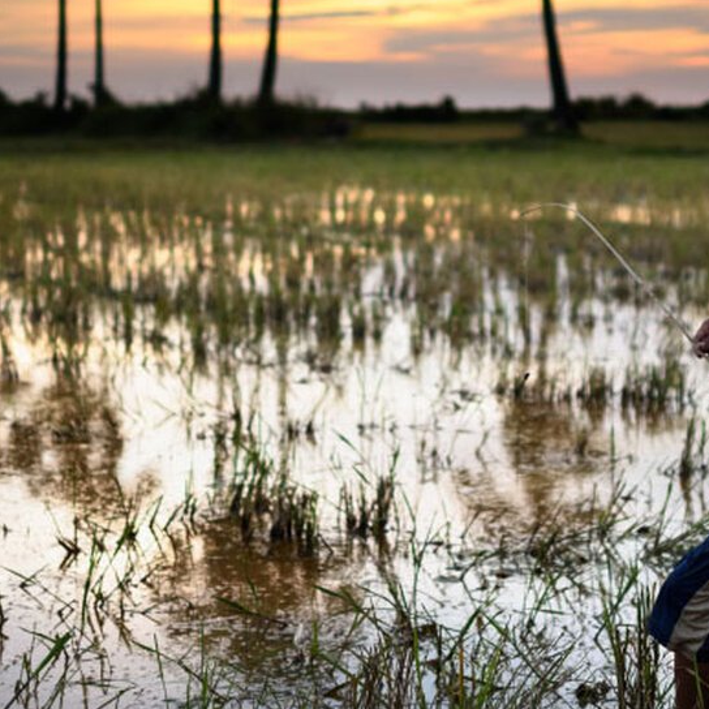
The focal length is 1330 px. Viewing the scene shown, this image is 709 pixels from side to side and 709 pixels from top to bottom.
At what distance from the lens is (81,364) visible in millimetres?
7453

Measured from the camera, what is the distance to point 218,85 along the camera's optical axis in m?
40.8

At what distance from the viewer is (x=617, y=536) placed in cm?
446

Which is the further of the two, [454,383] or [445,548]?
[454,383]

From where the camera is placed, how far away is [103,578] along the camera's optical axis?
4067 mm

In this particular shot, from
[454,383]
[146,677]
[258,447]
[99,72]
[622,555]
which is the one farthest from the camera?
[99,72]

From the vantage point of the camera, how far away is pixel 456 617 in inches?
150

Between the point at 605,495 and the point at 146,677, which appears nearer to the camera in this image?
the point at 146,677

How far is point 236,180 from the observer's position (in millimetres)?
22162

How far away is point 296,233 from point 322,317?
5293mm

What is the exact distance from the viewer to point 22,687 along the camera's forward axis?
131 inches

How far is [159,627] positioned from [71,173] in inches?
820

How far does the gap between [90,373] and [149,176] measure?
15.8 m

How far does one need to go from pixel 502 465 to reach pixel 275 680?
218cm

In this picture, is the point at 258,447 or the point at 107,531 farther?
the point at 258,447

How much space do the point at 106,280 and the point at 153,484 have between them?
5.75 m

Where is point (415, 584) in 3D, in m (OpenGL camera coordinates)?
(0.17, -0.63, -3.79)

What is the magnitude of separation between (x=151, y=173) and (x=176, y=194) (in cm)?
506

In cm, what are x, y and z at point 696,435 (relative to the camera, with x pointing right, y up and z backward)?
(151, -36, -588)

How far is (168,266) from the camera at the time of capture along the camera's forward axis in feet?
37.7

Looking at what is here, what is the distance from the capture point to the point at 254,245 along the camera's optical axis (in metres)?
12.9

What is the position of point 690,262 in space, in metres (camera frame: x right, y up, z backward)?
(2.94, 0.80, -11.49)

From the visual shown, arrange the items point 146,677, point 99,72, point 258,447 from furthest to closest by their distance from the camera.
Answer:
point 99,72, point 258,447, point 146,677
